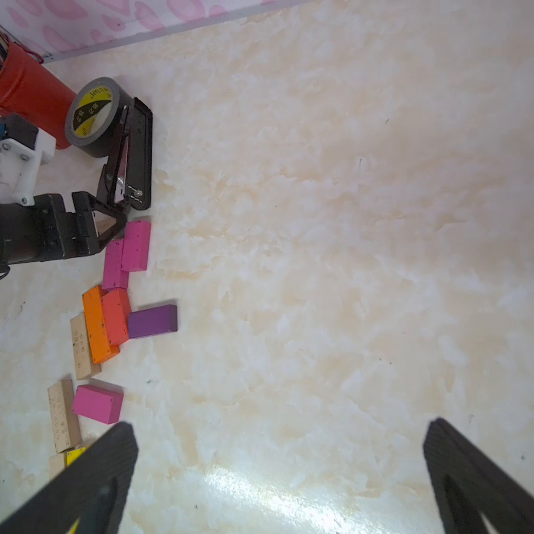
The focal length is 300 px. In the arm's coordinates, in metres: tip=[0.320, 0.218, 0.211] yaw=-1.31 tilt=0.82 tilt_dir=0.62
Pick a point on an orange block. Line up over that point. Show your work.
Orange block: pixel (104, 349)
Where the gripper would land: (351, 391)
Offset right in the picture ≈ -0.288 m
Offset up in the picture ≈ 0.034 m
Picture right, in the arm's axes = (cos(yaw), sin(yaw)) = (cos(-1.31), sin(-1.31)) = (0.258, -0.966)
Picture up, in the arm's axes = (-sin(yaw), cos(yaw)) = (0.966, 0.258)
Move = offset right · picture right + offset up · picture up = -0.288 · (0.258, -0.966) + 0.034 · (0.966, 0.258) = (-0.041, 0.287) m
Goal = tip + move = (0.320, 0.218) + (-0.041, 0.287) = (0.279, 0.505) m
Length of the move = √((-0.041)² + 0.287²) = 0.290 m
Lined up already (within 0.02 m)? 0.290 ≥ 0.02, so no
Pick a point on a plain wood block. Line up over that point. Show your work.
Plain wood block: pixel (66, 421)
Where the gripper would land: (351, 391)
Offset right in the picture ≈ -0.334 m
Offset up in the picture ≈ -0.043 m
Picture right, in the arm's axes = (cos(yaw), sin(yaw)) = (cos(-1.31), sin(-1.31)) = (0.258, -0.966)
Picture up, in the arm's axes = (-sin(yaw), cos(yaw)) = (0.966, 0.258)
Move = offset right · picture right + offset up · picture up = -0.334 · (0.258, -0.966) + (-0.043) · (0.966, 0.258) = (-0.128, 0.312) m
Goal = tip + move = (0.320, 0.218) + (-0.128, 0.312) = (0.192, 0.530) m
Length of the move = √((-0.128)² + 0.312²) = 0.337 m
Lined up already (within 0.02 m)? 0.337 ≥ 0.02, so no
